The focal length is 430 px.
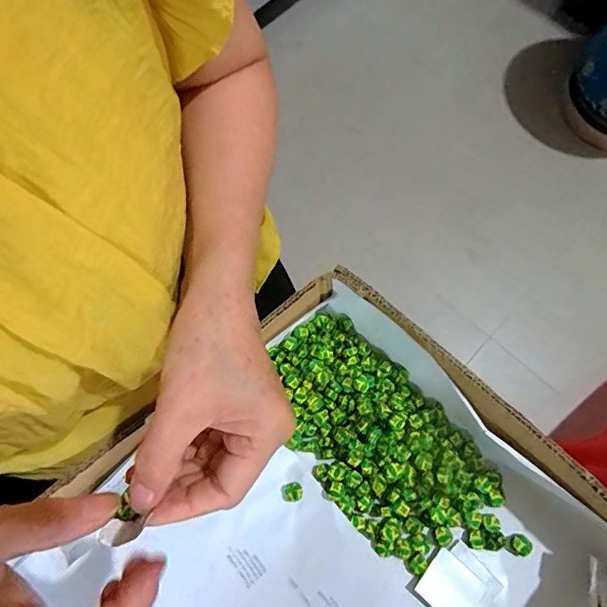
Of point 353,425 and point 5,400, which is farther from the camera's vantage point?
point 353,425

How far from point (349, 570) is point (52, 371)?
235mm

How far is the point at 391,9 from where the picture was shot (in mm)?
1090

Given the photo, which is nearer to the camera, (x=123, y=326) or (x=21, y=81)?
(x=21, y=81)

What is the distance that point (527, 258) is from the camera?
842 millimetres

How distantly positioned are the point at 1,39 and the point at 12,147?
0.032 metres

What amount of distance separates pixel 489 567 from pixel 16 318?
317 millimetres

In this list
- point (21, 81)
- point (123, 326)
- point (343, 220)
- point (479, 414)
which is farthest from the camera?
point (343, 220)

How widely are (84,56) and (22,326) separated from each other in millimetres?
106

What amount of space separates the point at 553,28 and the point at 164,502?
3.884ft

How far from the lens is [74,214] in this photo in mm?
167

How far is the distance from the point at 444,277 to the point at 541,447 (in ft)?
2.166

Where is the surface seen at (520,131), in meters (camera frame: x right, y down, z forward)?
(0.458, -0.364, 0.908)

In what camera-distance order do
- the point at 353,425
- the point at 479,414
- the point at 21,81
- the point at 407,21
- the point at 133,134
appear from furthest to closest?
1. the point at 407,21
2. the point at 353,425
3. the point at 479,414
4. the point at 133,134
5. the point at 21,81

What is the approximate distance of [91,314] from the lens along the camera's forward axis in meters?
0.189

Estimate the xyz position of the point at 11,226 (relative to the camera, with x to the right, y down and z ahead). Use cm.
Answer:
(-10.6, -2.8, 15.4)

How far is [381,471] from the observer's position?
1.008ft

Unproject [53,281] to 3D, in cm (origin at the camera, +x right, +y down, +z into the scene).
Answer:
(-10.0, -0.9, 17.0)

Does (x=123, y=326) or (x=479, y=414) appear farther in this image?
(x=479, y=414)

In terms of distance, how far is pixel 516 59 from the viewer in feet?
3.031

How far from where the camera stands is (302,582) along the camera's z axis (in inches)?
11.72

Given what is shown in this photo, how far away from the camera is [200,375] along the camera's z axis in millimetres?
199

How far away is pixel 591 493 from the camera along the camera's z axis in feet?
0.831
